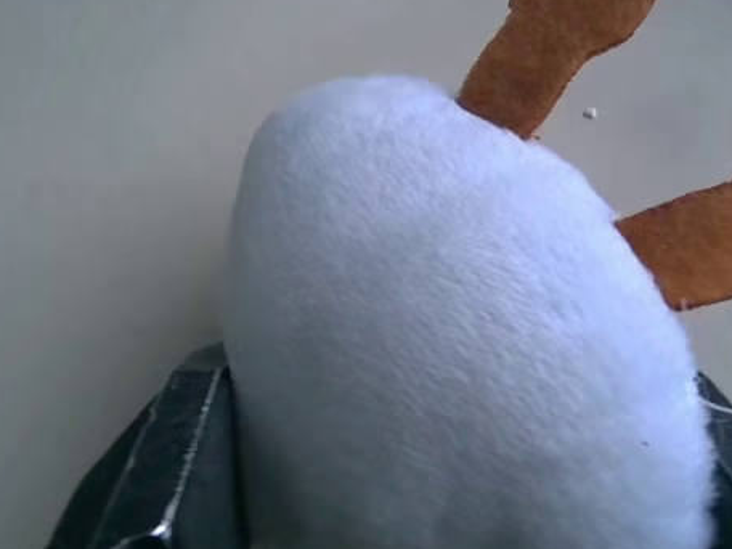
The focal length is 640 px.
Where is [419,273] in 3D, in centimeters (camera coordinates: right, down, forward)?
(0.6, 0.0, 6.5)

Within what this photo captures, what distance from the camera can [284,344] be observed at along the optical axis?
0.231 ft

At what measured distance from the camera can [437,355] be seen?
2.48 inches

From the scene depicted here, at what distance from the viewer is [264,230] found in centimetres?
7.4

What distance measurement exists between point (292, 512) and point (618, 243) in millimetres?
48

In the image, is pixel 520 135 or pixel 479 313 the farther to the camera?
pixel 520 135

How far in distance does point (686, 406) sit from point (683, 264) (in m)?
0.02

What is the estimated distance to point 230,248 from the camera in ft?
0.26

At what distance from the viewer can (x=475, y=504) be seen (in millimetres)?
62

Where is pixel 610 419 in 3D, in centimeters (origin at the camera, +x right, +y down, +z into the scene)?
(2.4, 1.4, 6.1)

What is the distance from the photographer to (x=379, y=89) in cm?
8.3

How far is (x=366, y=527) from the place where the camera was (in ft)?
0.22

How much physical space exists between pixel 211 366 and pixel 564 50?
6.3 centimetres

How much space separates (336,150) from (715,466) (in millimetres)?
53

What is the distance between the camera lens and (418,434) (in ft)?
0.21

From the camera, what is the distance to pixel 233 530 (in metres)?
0.07

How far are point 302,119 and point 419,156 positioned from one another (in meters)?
0.02

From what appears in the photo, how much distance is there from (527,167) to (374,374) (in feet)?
0.10

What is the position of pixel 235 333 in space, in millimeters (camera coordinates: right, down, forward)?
(-16, 7, 76)
